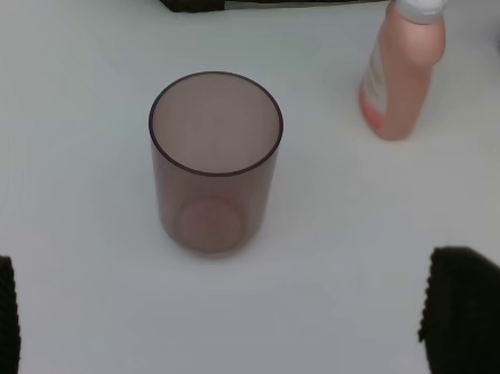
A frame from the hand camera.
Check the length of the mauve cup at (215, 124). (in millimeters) About 105 millimeters, I think.
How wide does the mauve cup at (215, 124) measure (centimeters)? It measures about 6.4 centimeters.
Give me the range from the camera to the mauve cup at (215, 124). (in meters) Roughly 0.399 meters from the viewpoint.
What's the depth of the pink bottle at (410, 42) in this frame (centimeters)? The pink bottle at (410, 42) sits about 41.3 centimeters away.
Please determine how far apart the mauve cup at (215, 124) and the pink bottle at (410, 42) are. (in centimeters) Roughly 12.7 centimeters.
